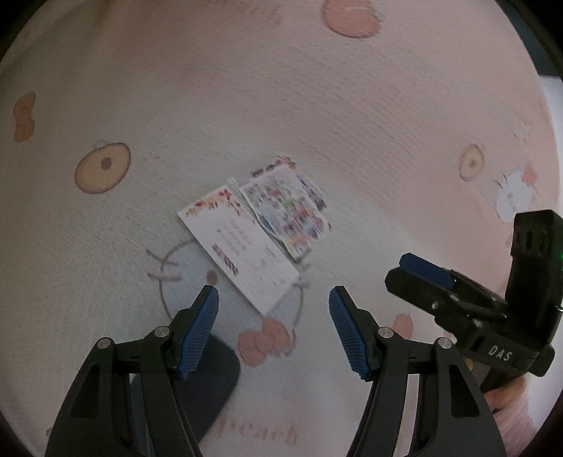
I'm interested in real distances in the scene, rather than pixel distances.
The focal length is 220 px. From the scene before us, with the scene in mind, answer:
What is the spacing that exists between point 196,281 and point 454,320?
0.693ft

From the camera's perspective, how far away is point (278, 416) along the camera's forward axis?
0.14 m

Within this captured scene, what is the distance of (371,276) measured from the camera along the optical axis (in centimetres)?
23.4

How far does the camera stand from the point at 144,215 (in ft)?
0.47

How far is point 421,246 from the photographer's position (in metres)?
0.30

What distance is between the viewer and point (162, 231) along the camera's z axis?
146 millimetres

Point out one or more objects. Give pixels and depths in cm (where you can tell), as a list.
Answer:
- white card [243, 246]: 17.3 cm
- pink printed cloth [317, 116]

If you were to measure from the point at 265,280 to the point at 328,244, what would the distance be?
0.08 m

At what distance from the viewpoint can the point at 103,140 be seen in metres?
0.13

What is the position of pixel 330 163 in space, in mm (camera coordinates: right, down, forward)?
(59, -80, 230)

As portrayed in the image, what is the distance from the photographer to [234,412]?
128 mm

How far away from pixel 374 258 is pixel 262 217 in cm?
14.8

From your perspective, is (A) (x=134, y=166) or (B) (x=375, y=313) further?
(B) (x=375, y=313)

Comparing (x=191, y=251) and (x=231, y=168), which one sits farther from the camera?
(x=231, y=168)

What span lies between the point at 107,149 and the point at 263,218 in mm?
159

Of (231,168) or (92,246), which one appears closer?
(92,246)

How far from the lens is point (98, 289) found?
0.362 feet

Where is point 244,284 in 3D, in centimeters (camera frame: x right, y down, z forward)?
(-2.6, 3.9, 16.3)
